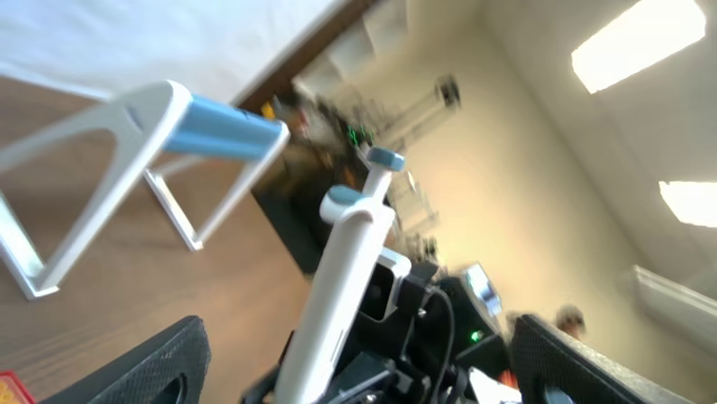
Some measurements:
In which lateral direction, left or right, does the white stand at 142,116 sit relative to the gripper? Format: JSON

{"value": "left"}

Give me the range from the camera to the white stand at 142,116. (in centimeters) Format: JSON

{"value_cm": 36.0}

